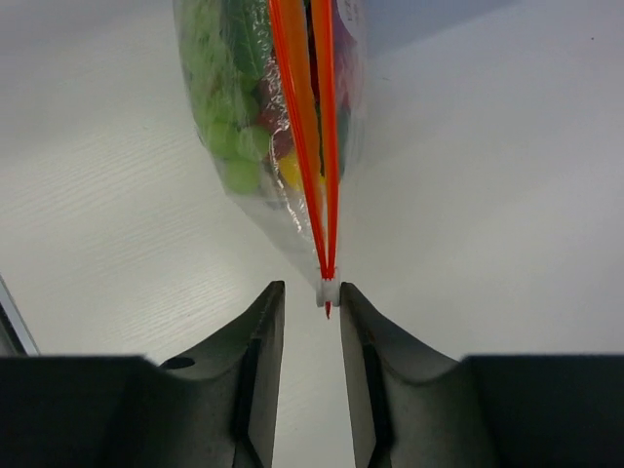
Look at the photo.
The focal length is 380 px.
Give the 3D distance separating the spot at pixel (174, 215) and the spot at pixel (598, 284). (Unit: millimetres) 449
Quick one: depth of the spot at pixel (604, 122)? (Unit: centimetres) 41.2
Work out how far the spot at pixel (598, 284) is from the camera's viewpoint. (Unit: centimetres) 41.3
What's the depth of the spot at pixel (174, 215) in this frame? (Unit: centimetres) 34.7
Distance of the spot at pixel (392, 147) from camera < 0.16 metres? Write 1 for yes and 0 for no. 0
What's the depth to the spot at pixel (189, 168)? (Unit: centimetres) 34.9
